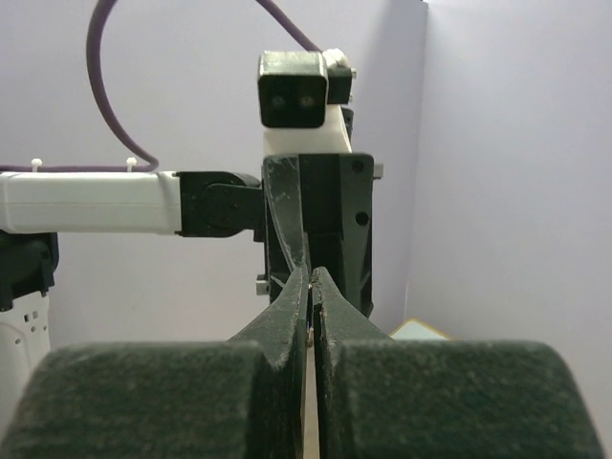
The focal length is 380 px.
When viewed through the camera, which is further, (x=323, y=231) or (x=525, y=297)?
(x=525, y=297)

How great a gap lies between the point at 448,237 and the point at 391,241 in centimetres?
14.5

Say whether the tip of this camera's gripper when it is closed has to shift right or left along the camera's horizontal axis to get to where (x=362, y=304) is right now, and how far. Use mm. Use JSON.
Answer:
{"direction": "right", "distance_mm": 33}

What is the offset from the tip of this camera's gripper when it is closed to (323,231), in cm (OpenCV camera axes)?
(0.8, -1.8, 8.9)

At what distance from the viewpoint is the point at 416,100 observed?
932 mm

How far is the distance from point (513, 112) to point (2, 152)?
0.892 metres

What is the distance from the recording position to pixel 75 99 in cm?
60.2

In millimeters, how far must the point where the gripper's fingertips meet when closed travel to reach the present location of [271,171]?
95

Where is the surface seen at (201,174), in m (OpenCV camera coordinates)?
(-0.092, -0.050, 0.312)

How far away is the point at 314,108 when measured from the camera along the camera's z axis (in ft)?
0.759

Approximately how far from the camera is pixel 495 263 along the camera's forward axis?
30.39 inches

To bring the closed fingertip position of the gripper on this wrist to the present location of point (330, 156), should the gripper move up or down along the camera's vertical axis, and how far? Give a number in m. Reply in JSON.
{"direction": "up", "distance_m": 0.064}

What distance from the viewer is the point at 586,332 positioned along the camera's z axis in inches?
24.42

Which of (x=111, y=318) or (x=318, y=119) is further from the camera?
(x=111, y=318)

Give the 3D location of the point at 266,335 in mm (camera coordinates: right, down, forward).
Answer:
(-10, 22, 81)

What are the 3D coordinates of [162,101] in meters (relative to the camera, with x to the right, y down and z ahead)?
(-0.267, -0.236, 0.664)

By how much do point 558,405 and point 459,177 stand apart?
2.919ft

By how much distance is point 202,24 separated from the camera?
67.4 cm

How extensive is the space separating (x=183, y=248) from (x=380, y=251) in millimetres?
478

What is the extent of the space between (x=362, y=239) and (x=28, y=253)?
347mm

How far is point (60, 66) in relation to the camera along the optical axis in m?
0.586

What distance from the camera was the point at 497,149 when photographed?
76.1cm

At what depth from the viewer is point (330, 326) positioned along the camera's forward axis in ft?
0.282

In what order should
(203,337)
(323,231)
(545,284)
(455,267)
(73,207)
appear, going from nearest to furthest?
1. (323,231)
2. (73,207)
3. (545,284)
4. (203,337)
5. (455,267)

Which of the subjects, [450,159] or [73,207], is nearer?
[73,207]

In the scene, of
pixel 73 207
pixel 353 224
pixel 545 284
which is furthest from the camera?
pixel 545 284

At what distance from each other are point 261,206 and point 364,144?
0.622 meters
